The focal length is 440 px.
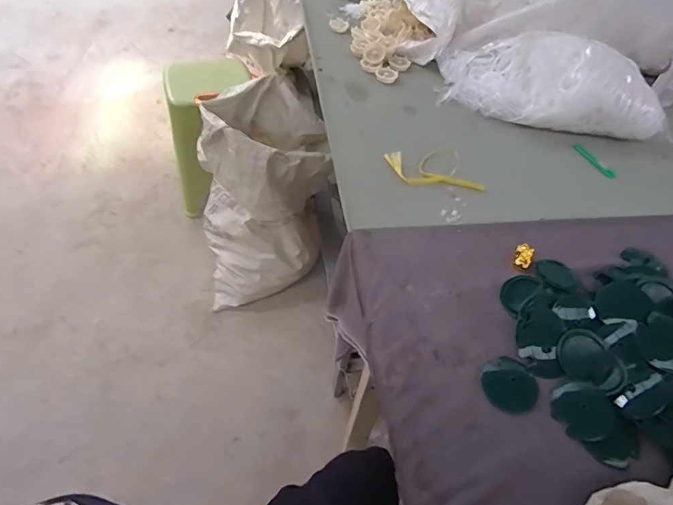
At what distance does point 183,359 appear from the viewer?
124.9cm

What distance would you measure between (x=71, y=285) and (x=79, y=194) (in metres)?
0.387

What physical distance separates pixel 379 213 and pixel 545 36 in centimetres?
61.7

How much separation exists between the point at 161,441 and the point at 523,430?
3.029 feet

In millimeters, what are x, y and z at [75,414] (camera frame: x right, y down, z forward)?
(-667, 412, 1154)

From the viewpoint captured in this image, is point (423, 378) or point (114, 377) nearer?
point (423, 378)

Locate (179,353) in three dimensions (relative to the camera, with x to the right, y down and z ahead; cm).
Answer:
(-44.1, 28.3, 125.6)

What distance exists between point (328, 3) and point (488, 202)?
914mm

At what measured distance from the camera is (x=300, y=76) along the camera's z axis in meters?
1.813

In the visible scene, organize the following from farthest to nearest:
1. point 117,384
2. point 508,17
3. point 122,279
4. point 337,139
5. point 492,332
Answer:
point 122,279 > point 117,384 > point 508,17 > point 337,139 > point 492,332

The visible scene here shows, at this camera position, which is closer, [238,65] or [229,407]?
[229,407]

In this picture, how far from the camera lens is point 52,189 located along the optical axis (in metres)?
1.606

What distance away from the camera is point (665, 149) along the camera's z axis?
0.915 m

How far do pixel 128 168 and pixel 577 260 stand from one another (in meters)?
1.561

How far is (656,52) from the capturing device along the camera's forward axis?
1084 mm

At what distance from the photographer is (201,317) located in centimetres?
130.6

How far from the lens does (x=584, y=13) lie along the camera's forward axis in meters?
1.072

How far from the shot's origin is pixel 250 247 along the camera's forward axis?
126.1 centimetres

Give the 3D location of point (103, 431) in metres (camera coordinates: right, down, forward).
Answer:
(-0.588, 0.449, 1.139)

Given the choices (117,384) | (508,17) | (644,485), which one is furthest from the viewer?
(117,384)

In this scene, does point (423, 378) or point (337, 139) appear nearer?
point (423, 378)

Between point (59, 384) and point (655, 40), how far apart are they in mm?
1793

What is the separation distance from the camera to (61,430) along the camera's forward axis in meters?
1.119
